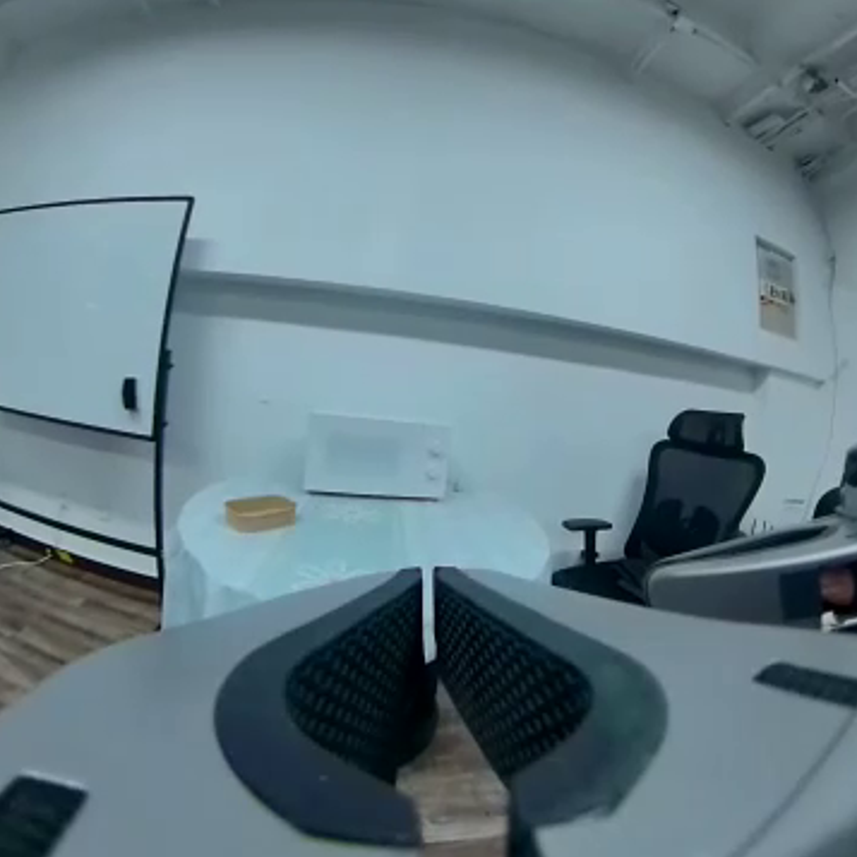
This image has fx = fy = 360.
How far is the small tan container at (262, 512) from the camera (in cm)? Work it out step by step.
Real size ≈ 15.8 cm
Edge pixels: (226, 513), (294, 513)
Size in the image = 294 − 226 = 68 px
Distance = focal length × real size ÷ size in the image = 360 × 15.8 ÷ 68 = 83.6 cm
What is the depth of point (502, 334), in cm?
153.7
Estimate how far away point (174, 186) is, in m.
1.239
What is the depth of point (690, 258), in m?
1.482
